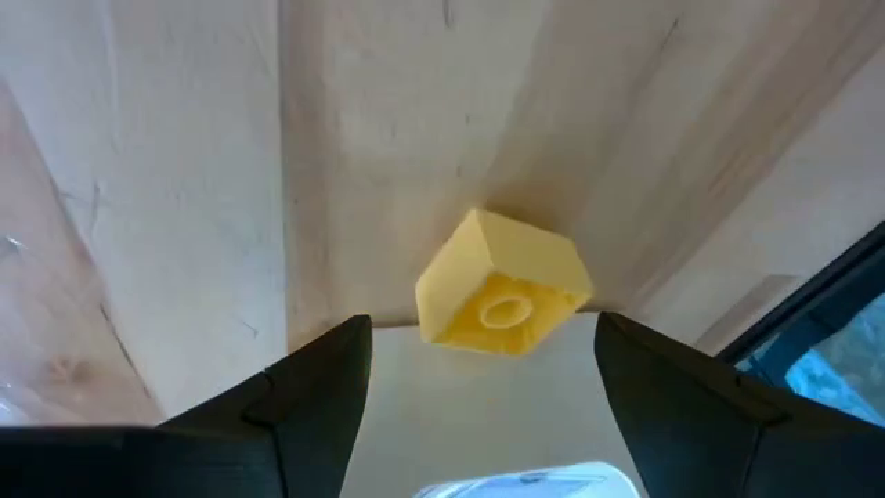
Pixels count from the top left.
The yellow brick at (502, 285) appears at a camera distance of 102 millimetres.
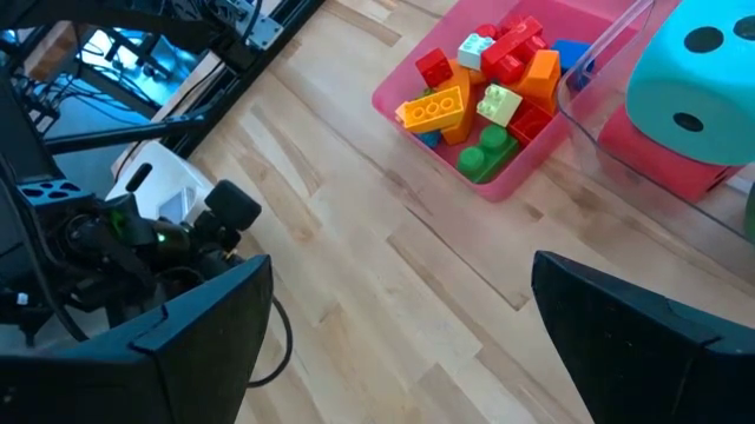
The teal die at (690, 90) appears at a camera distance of 211 millimetres.
